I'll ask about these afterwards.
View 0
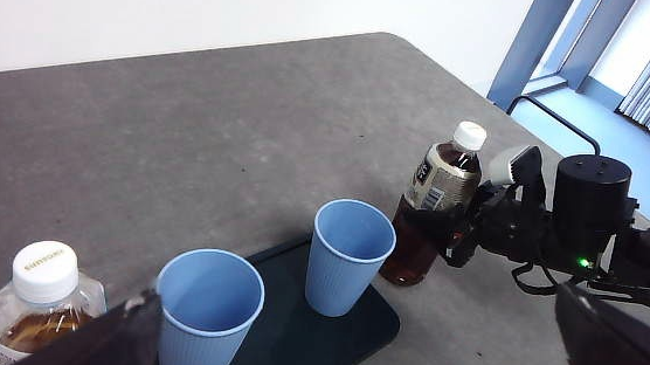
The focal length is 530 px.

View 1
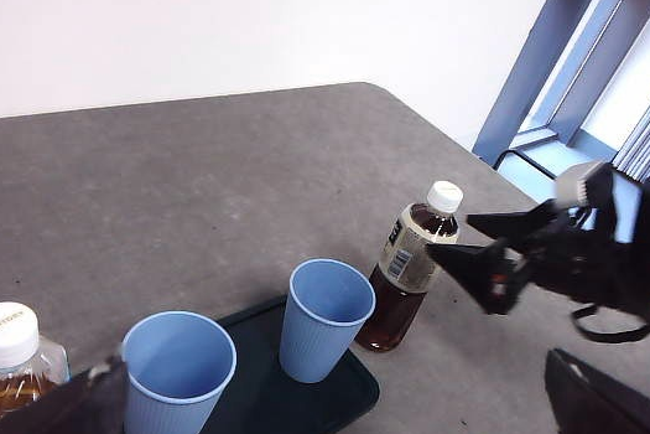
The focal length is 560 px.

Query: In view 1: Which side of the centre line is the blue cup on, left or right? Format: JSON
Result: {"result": "left"}
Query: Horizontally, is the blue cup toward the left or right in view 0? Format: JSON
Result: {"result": "left"}
